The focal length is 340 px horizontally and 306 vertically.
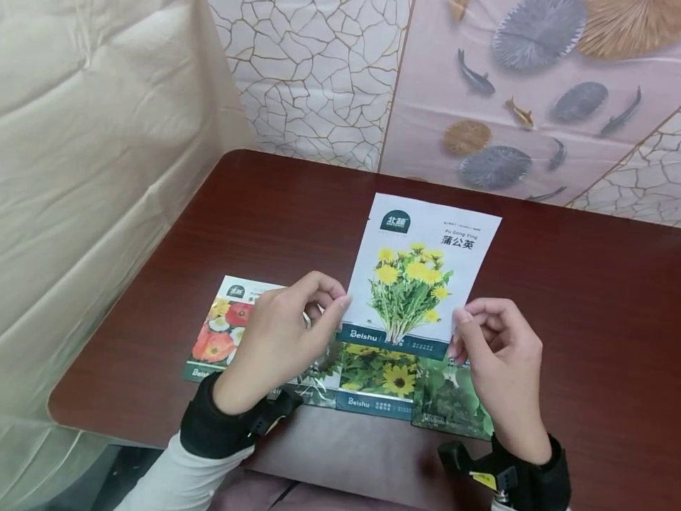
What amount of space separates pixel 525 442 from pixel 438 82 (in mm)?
513

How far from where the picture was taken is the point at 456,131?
1.891 feet

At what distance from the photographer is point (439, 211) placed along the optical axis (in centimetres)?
30.2

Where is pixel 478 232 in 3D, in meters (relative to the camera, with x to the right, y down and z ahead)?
(0.125, -0.023, 0.308)

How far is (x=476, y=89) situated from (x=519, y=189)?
0.27 metres

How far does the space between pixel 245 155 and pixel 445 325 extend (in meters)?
0.60

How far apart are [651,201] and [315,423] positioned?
2.378 feet

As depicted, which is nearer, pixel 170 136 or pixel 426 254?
pixel 426 254

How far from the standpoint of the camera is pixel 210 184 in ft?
2.22

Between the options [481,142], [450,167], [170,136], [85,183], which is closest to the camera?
[85,183]

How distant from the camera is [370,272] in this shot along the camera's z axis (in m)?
0.33

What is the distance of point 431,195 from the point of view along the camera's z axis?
730 mm

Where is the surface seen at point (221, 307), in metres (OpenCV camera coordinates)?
(-0.177, 0.086, 0.514)

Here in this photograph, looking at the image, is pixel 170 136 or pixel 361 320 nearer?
pixel 361 320

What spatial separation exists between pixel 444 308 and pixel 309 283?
0.14m

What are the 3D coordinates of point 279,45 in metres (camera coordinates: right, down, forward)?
(-0.089, -0.339, 0.502)

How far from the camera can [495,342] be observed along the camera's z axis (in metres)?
0.34

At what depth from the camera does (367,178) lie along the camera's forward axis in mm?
723

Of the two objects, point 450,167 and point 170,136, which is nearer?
point 170,136

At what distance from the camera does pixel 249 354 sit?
288 millimetres

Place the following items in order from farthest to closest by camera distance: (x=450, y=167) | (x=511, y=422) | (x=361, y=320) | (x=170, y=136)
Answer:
(x=450, y=167) → (x=170, y=136) → (x=361, y=320) → (x=511, y=422)

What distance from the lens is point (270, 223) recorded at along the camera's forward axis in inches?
24.51

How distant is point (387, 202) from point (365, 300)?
0.11 m
